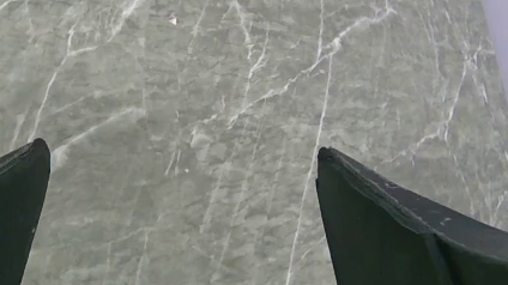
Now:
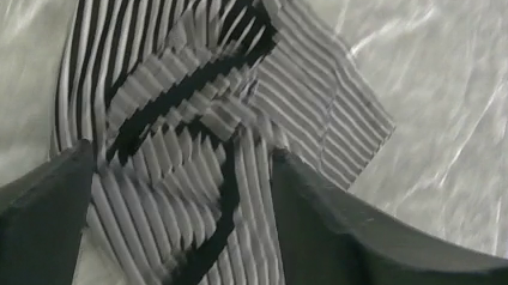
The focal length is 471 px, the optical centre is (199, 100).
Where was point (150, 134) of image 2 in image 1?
moved
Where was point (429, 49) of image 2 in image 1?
[396, 36]
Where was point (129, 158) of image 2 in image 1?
moved
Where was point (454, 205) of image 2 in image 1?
[464, 155]
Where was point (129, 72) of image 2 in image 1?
moved
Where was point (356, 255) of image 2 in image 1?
on the gripper
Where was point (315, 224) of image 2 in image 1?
on the gripper
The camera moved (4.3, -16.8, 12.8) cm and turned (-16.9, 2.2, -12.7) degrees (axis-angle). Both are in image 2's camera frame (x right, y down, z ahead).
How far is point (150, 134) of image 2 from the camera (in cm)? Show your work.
Same point in image 1: it moved, so can't triangulate
Estimated depth ~ 32.4 cm
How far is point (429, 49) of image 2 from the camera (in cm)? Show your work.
Same point in image 1: (396, 36)
Lens distortion: small
With the camera's turn undone = (396, 36) rotated by (16.9, -2.2, 12.7) degrees = (414, -65)
Shift in y = -65 - 49 = -114 px
Pixels from centre = -65 - 100 = -165 px
Depth = (focal length * move down - pixels from centre * move ahead) / shift = (471 * (-16.8) - (-165) * 12.8) / (-114) = (-7912.8 - (-2112)) / (-114) = -5800.8 / (-114) = 50.9 cm
